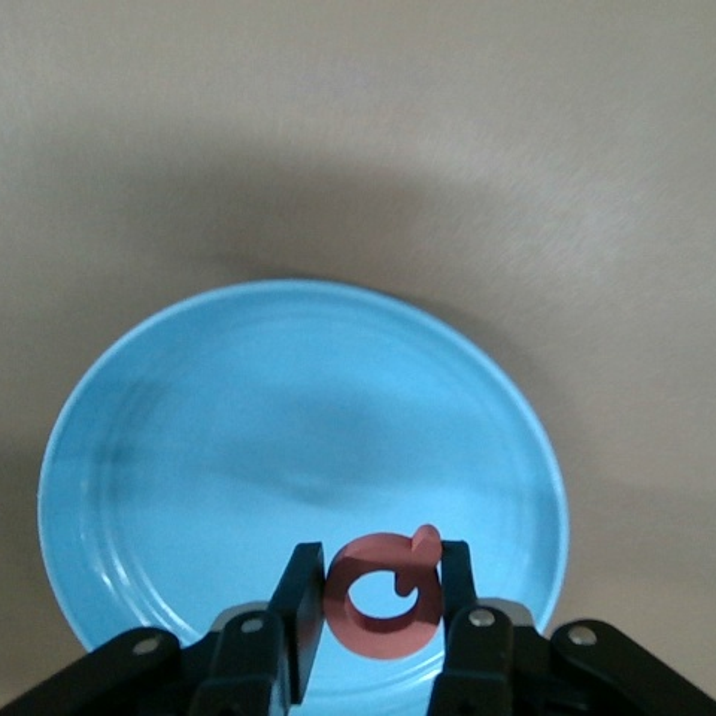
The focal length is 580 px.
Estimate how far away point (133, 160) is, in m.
0.208
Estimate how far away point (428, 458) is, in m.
0.227
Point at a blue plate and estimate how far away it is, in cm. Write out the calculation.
Location: (269, 416)
Opposite edges: (43, 470), (549, 447)
Apparent span = √((549 − 43)² + (470 − 447)²) = 507 px
Real span ≈ 18.3 cm
Depth = focal length × real span ÷ apparent span = 580 × 18.3 ÷ 507 = 20.9 cm
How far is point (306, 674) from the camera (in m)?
0.132
